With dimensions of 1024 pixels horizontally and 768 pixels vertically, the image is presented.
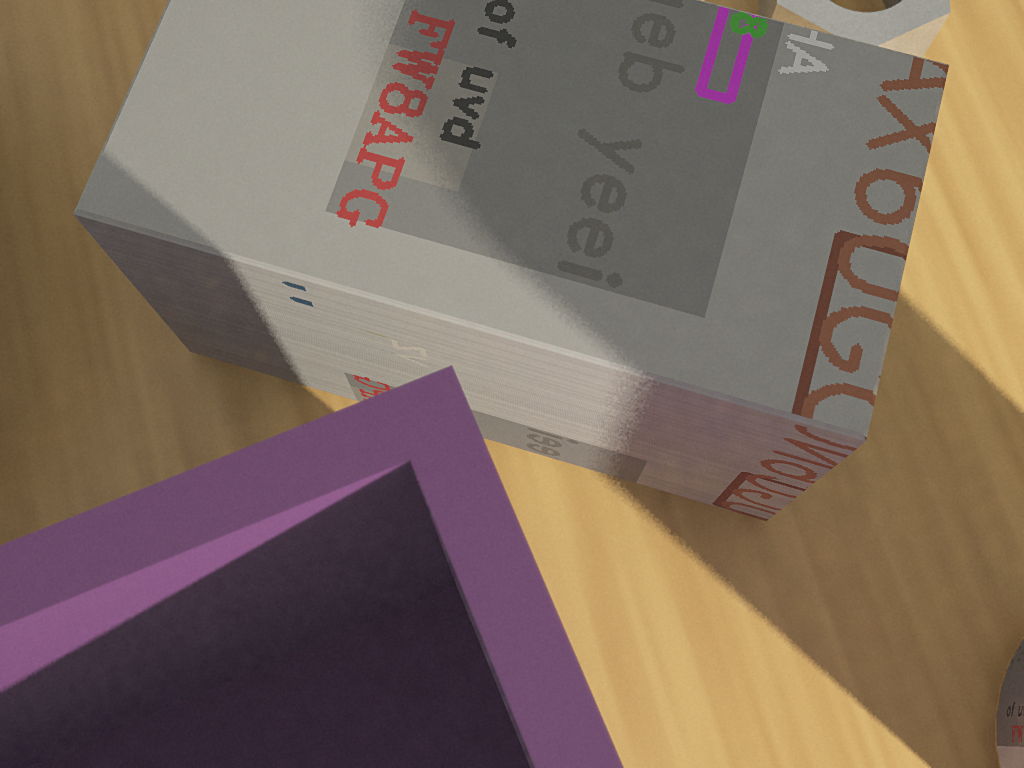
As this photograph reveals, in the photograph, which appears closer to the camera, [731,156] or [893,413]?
[731,156]

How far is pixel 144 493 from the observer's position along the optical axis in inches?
4.95

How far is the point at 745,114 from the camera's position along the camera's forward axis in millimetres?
192

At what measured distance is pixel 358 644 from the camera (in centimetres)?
23.6

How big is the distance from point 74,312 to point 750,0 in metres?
0.175

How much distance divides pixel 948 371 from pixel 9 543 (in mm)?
200

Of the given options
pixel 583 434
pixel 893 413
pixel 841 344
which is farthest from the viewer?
pixel 893 413

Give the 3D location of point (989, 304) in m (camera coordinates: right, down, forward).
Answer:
(0.107, -0.018, 0.260)

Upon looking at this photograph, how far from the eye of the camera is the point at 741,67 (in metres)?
0.194

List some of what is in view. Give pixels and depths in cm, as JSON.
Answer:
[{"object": "box", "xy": [536, 219], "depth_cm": 18.6}]

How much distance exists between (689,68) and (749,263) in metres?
0.036

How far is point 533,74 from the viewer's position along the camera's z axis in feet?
0.635

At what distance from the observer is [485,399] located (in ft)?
0.721

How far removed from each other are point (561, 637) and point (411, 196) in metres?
0.089

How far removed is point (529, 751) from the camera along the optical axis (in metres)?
0.118

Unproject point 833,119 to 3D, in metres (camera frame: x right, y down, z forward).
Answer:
(0.053, -0.044, 0.191)

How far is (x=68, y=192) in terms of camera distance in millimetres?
267

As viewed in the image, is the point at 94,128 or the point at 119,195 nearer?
the point at 119,195
